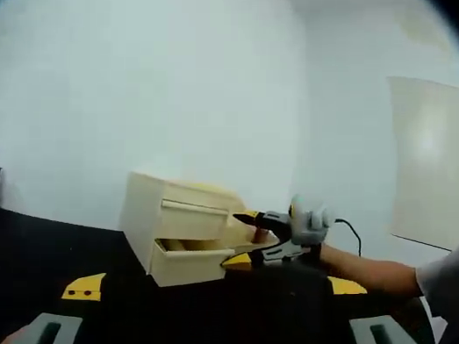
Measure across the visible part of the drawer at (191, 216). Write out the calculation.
Actual span ≈ 5.8 cm
Endpoints: (188, 239), (194, 204)
Apparent span = √((194 - 188)² + (239 - 204)²) = 36 px
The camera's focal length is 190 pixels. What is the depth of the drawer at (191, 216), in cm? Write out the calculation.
Depth = focal length · actual span / apparent span = 190 · 5.8 / 36 = 30.6 cm
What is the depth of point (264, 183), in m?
0.728
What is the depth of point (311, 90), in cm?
80.3
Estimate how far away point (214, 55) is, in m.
0.481
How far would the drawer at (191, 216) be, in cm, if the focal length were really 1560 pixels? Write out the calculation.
Depth = focal length · actual span / apparent span = 1560 · 5.8 / 36 = 251.3 cm
